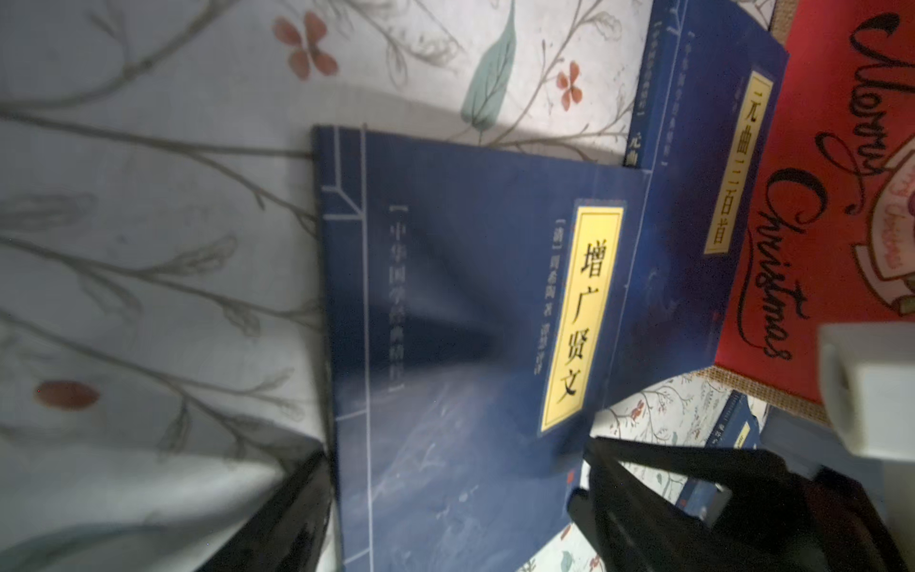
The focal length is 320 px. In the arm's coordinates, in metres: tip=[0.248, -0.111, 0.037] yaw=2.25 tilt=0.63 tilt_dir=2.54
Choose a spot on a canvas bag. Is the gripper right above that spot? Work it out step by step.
Canvas bag: at (816, 199)
Where the gripper would land: (431, 436)
Gap right in the picture ~ 0.235 m
Gap up in the picture ~ 0.065 m
Picture right, in the arm's axes = (cos(yaw), sin(yaw)) = (cos(2.25), sin(2.25)) = (-0.628, 0.778)
Picture up, in the arm's axes = (-sin(yaw), cos(yaw)) = (-0.778, -0.628)
Move = gap right * picture right + gap up * picture up = 0.235 * (-0.628, 0.778) + 0.065 * (-0.778, -0.628) = (-0.198, 0.142) m
Target = tip + move = (0.248, -0.111) + (-0.198, 0.142) = (0.050, 0.031) m
Distance to move = sqrt((-0.198)**2 + 0.142**2) = 0.244 m
Lined up (within 0.02 m)? 0.244 >= 0.02, so no
